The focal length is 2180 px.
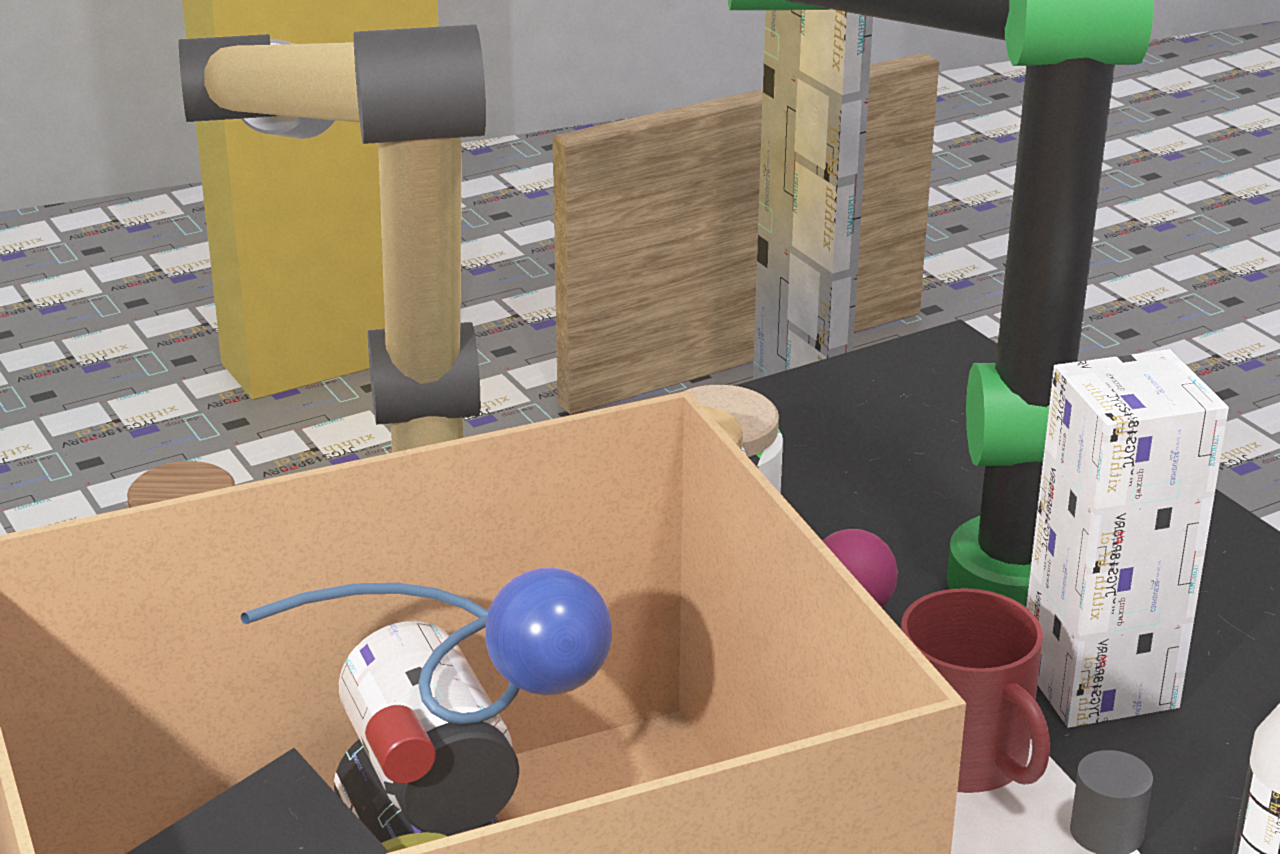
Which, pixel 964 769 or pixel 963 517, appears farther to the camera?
pixel 963 517

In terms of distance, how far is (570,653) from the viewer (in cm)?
107.3

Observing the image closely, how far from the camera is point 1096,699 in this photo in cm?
129.3

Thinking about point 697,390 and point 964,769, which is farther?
point 697,390

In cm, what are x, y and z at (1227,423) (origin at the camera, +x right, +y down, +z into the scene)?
(85.7, -0.5, 318.5)

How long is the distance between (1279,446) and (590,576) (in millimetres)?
2124

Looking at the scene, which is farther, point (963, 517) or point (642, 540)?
point (963, 517)

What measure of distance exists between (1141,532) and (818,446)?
375mm

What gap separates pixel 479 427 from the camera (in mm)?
3169

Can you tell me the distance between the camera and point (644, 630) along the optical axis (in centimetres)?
126.4

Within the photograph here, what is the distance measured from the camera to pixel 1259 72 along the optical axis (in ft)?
14.332

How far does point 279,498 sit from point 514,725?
22.3 cm

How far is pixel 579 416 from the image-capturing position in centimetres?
117.6

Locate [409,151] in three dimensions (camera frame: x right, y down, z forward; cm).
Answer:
(-12.9, -15.4, 121.9)

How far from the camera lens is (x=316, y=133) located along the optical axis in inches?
69.03

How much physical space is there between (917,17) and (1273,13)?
353.4 cm

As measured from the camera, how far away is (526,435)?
1165mm
